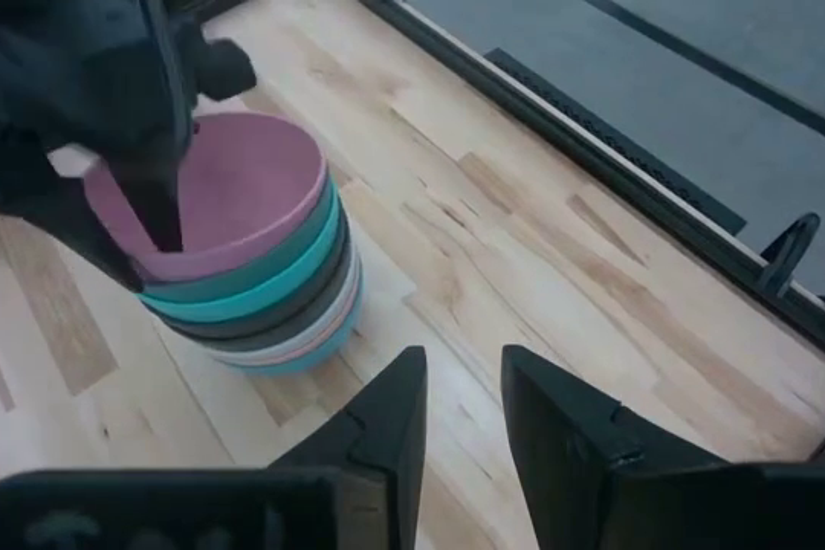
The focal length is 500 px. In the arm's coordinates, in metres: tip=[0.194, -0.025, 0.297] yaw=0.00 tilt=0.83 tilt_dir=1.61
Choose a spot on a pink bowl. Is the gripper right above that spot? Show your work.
Pink bowl: pixel (232, 184)
Spot straight below the gripper: (445, 485)
Gap right in the picture ≈ -0.152 m
Gap up in the picture ≈ 0.190 m
Picture right, in the arm's axes = (cos(yaw), sin(yaw)) = (cos(0.00), sin(0.00)) = (1.000, 0.000)
Picture up, in the arm's axes = (-sin(yaw), cos(yaw)) = (0.000, 1.000)
Move = gap right × picture right + gap up × picture up = -0.152 × (1.000, 0.000) + 0.190 × (0.000, 1.000) = (-0.152, 0.190) m
Goal = tip + move = (0.194, -0.025) + (-0.152, 0.190) = (0.042, 0.165) m
Length of the move = √((-0.152)² + 0.190²) = 0.243 m
Lined up (within 0.02 m)? 0.243 ≥ 0.02, so no
